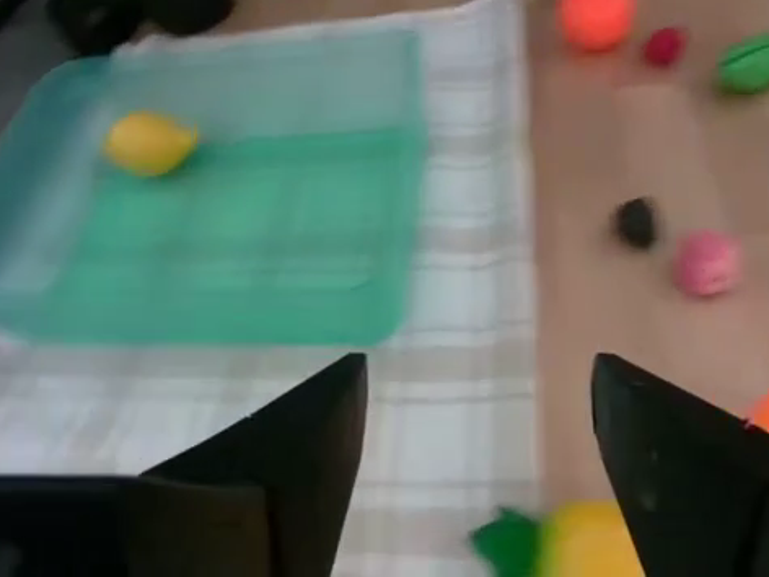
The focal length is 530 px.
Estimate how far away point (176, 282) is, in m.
0.321
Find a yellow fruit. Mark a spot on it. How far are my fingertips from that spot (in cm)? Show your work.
Where the fingertips would meet: at (482, 381), depth: about 11.0 cm
Yellow fruit: at (147, 145), depth: about 33.3 cm
Ahead = object depth - fingertip depth = 33.3 - 11.0 = 22.3 cm
Right of the fingertips: about -19.2 cm
Down from the fingertips: about -11.0 cm
Straight-line distance = sqrt(ahead^2 + right^2 + down^2) = sqrt(22.3^2 + (-19.2)^2 + (-11.0)^2) = 31.4 cm
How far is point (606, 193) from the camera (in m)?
0.316
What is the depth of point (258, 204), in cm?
34.6
